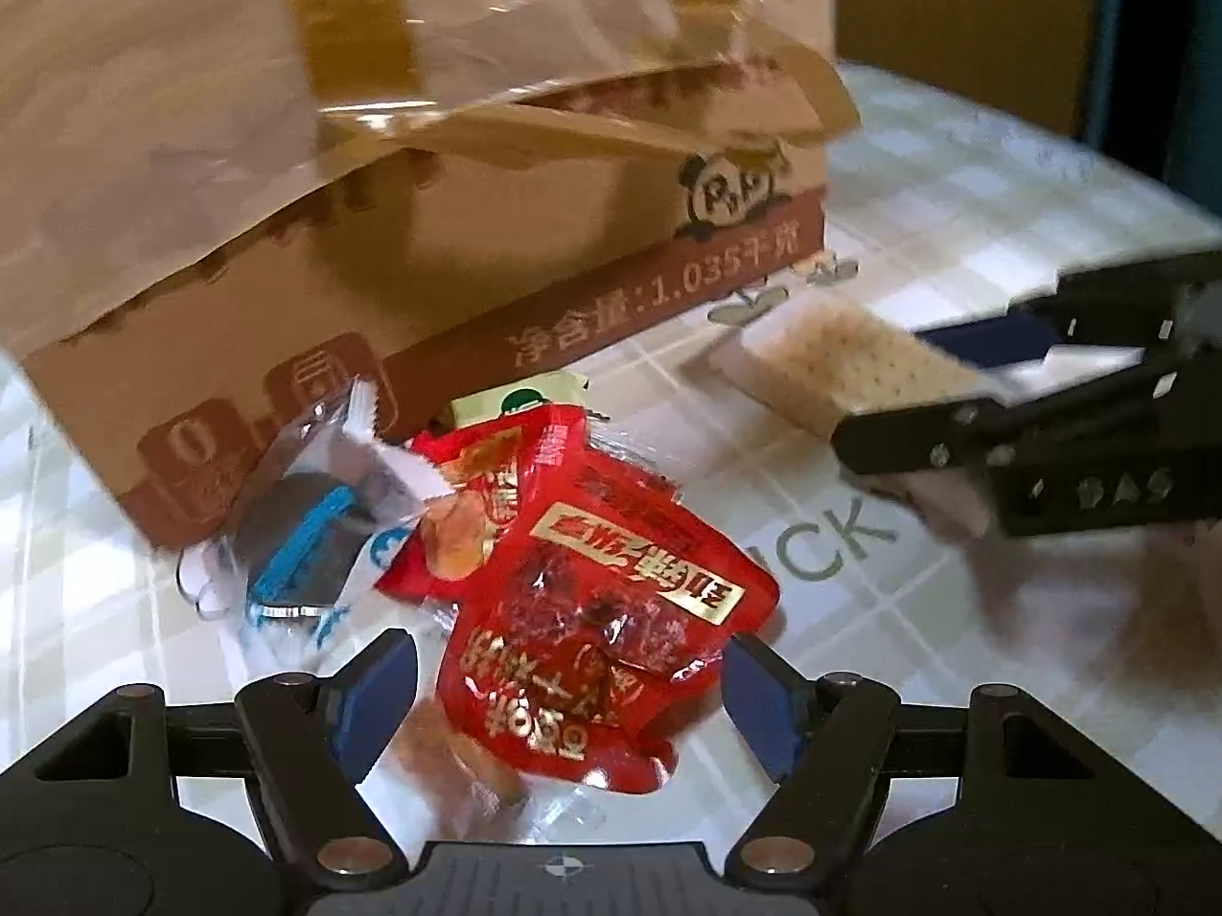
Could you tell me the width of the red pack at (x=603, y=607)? 59 millimetres.
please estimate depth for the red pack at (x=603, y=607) 166 millimetres.
